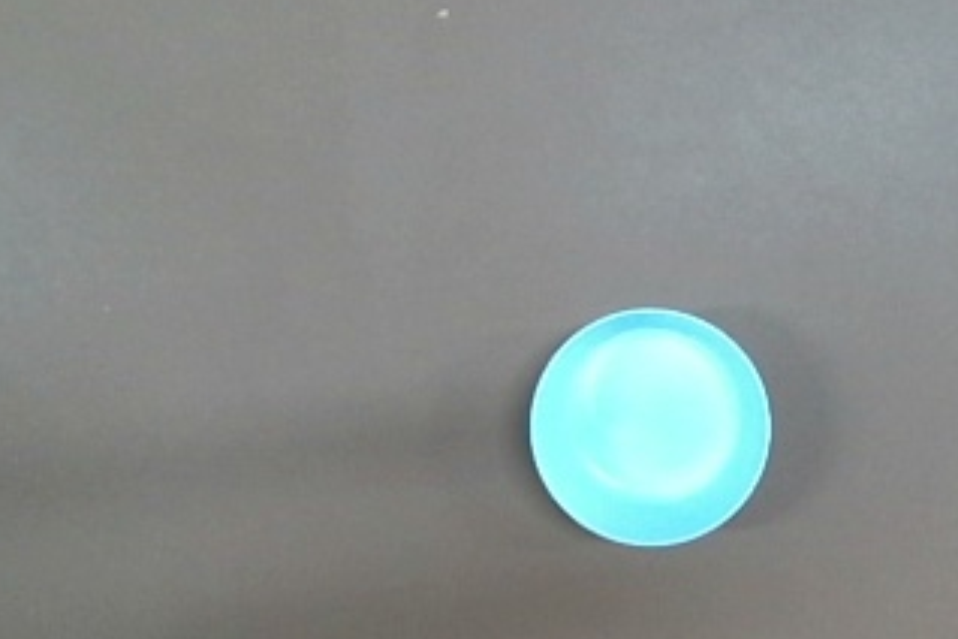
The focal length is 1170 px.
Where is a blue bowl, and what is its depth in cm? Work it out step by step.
Pixel: (649, 408)
Edges: (650, 308), (650, 547)
Size in the image = 547 − 308 = 239 px
True size ≈ 12.3 cm
Distance from the camera = focal length × true size ÷ size in the image = 1170 × 12.3 ÷ 239 = 60.2 cm
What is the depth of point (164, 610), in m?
0.653
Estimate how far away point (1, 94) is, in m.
0.601
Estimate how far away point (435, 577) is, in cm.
64.4
